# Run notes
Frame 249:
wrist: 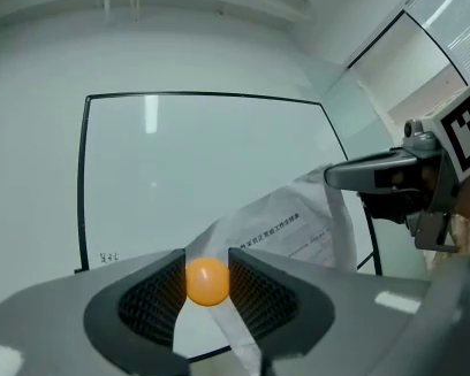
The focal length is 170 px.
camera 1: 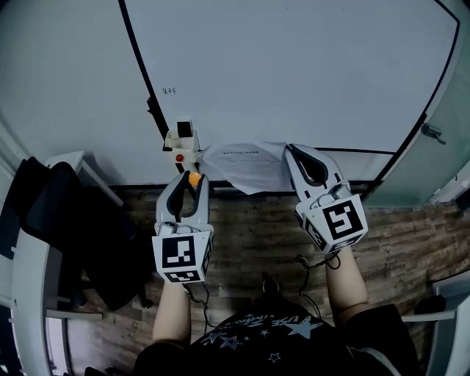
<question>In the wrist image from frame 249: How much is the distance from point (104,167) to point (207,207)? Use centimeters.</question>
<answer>33.1 cm.</answer>
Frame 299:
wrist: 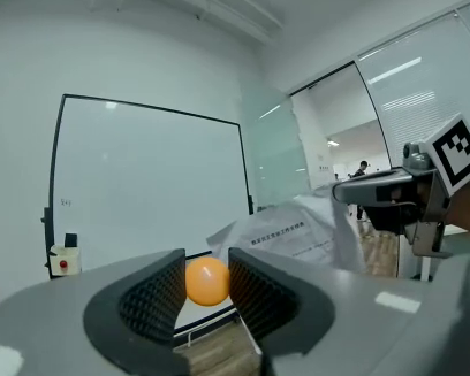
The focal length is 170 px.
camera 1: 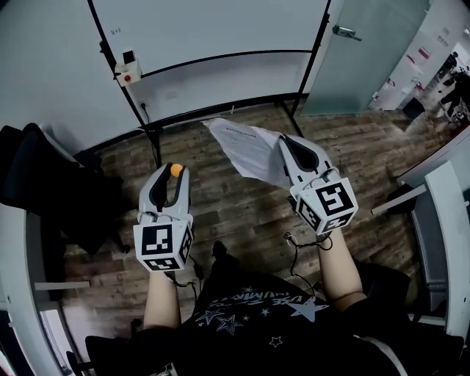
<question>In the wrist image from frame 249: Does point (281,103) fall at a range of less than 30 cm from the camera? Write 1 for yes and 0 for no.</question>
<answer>0</answer>
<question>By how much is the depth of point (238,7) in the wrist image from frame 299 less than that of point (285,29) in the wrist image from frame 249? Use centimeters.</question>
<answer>34.1 cm.</answer>
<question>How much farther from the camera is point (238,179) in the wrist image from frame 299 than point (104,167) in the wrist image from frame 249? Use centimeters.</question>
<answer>85.3 cm.</answer>
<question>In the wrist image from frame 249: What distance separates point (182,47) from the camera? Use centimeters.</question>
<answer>111.9 cm.</answer>
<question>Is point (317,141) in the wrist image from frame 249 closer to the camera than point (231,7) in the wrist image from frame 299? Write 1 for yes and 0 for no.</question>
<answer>1</answer>
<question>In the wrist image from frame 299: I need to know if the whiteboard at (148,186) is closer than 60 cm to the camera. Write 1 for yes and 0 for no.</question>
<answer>0</answer>
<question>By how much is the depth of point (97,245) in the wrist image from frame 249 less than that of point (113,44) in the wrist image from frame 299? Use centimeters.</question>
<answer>60.9 cm.</answer>
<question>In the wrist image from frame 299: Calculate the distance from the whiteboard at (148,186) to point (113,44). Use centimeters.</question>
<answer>138.2 cm.</answer>
